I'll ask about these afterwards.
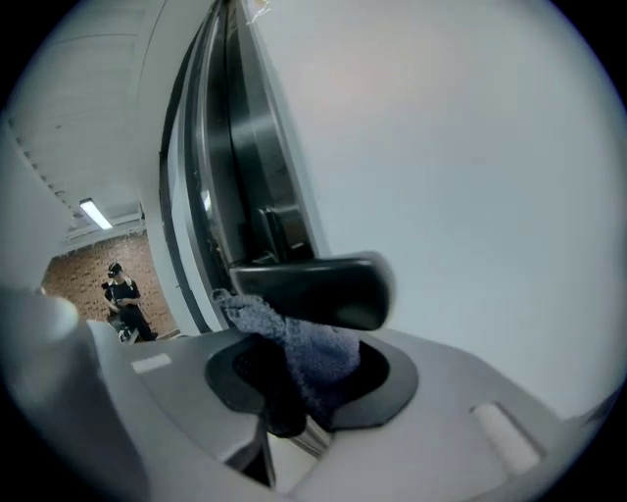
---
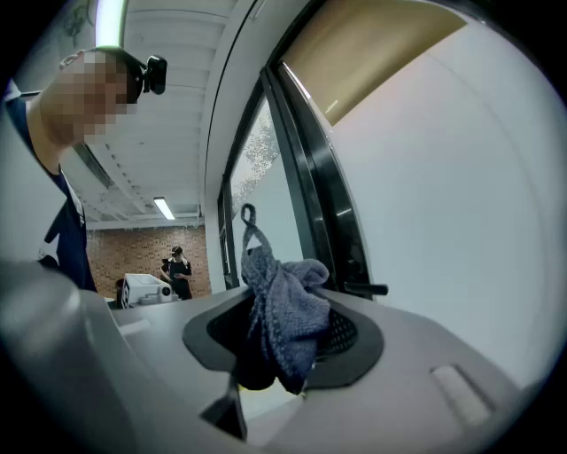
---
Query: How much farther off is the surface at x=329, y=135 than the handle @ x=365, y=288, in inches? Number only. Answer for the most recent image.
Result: 5.3
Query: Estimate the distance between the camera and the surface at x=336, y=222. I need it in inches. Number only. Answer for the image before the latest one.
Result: 4.3
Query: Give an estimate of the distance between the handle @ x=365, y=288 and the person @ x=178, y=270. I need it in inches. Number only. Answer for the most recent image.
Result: 105.4
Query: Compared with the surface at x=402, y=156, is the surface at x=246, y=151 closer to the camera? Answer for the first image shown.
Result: no
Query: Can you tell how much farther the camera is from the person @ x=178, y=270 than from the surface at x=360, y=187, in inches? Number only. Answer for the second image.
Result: 62.2
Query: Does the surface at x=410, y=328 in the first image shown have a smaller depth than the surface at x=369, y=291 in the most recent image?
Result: yes
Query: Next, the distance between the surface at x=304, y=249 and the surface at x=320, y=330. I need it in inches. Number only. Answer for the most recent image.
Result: 14.1
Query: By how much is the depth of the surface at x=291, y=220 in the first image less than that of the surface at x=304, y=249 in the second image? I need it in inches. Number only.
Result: 12.2
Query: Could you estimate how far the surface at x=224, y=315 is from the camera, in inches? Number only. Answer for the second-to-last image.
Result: 6.1
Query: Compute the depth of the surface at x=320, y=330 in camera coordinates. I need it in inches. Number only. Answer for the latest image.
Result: 2.8
